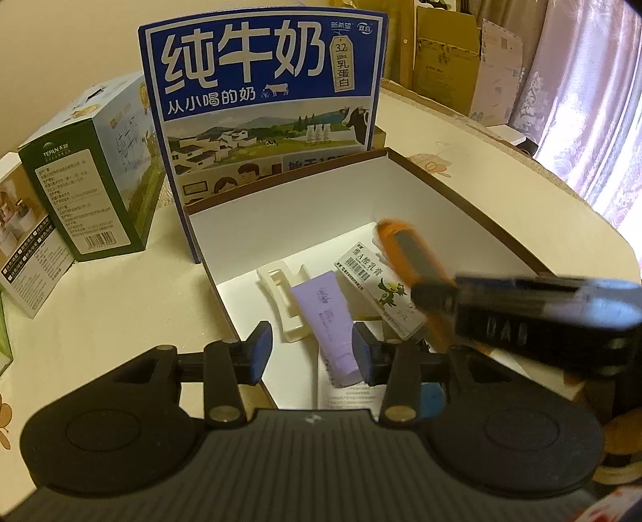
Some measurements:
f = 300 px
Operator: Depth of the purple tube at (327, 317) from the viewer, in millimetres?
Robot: It's about 253 millimetres away.
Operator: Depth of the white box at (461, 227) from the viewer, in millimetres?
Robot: It's about 285 millimetres away.
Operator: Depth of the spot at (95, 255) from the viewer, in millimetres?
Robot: It's about 352 millimetres away.
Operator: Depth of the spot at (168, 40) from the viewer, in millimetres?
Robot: It's about 175 millimetres away.
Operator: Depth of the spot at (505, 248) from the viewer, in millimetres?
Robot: It's about 242 millimetres away.
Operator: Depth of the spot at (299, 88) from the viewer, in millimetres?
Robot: It's about 248 millimetres away.
